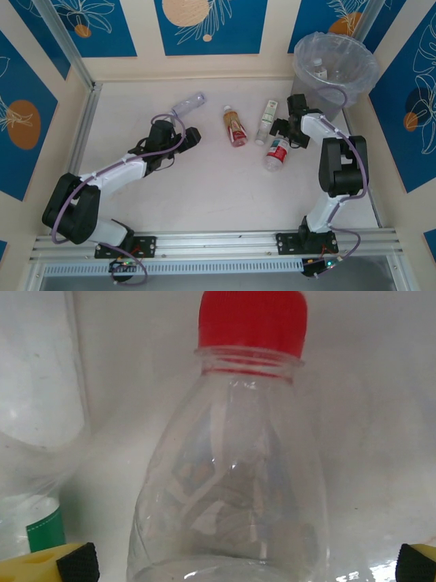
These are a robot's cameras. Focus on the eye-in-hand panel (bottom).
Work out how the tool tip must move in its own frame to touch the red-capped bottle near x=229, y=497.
left 0.7 centimeters / up 0.1 centimeters / forward 3.1 centimeters
